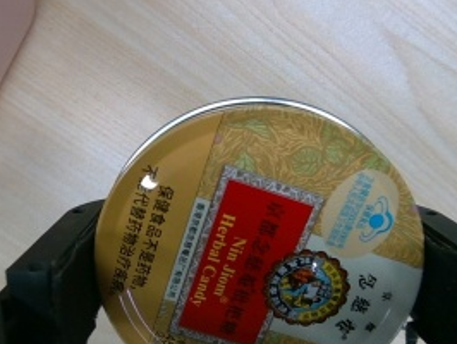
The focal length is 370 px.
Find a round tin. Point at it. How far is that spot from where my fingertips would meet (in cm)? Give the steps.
Where the fingertips would meet: pixel (243, 219), depth ~ 11.2 cm
Round tin: pixel (258, 233), depth ~ 6.9 cm
Forward = object depth - fingertip depth = 6.9 - 11.2 = -4.3 cm
Right of the fingertips ~ -0.1 cm
Down from the fingertips ~ 0.0 cm
Distance = sqrt(forward**2 + right**2 + down**2) = sqrt((-4.3)**2 + (-0.1)**2 + 0.0**2) = 4.3 cm
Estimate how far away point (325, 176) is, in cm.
6.6
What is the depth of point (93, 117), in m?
0.176
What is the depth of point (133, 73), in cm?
17.1
